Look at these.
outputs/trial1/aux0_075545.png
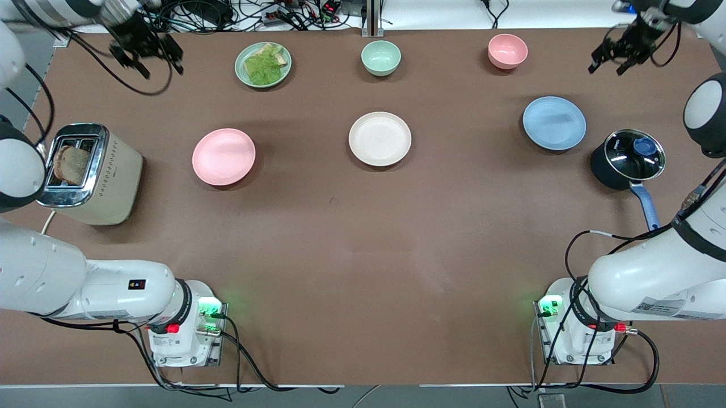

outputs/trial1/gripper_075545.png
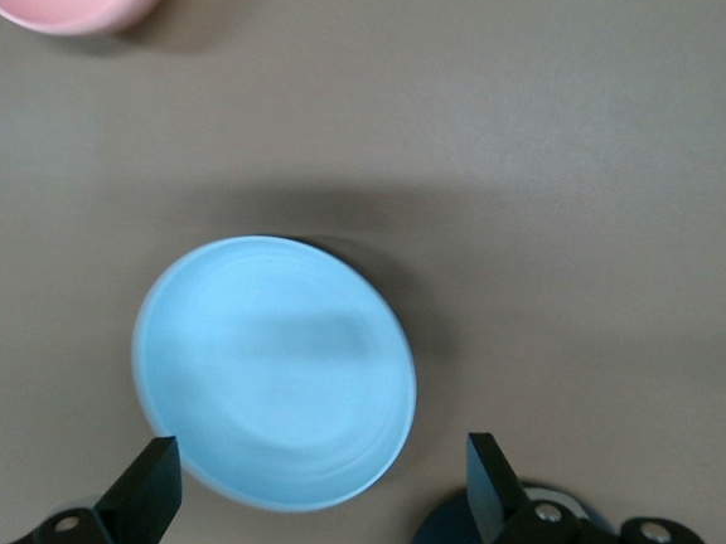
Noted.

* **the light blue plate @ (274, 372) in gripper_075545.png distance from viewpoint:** 352 mm
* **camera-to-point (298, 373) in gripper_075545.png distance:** 349 mm
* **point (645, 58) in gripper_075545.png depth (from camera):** 278 mm
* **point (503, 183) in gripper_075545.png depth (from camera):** 305 mm
